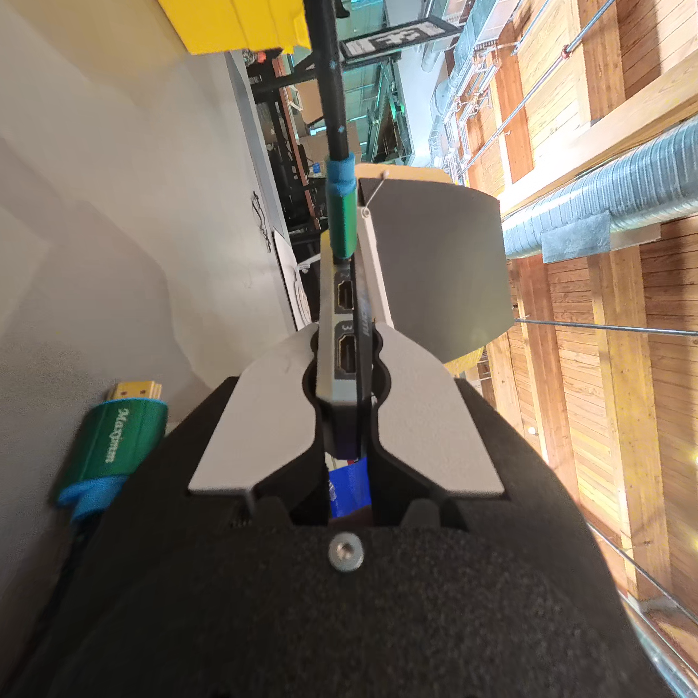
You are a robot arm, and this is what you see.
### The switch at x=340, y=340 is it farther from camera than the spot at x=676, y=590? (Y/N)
N

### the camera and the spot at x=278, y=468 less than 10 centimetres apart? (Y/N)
Y

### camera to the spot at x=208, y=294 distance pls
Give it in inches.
Estimated at 7 inches.

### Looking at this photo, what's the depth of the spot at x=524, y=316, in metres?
About 4.02 metres from the camera.

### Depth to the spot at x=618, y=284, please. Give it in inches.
Roughly 106 inches from the viewpoint.

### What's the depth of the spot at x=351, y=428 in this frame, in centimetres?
It's 9 centimetres away.

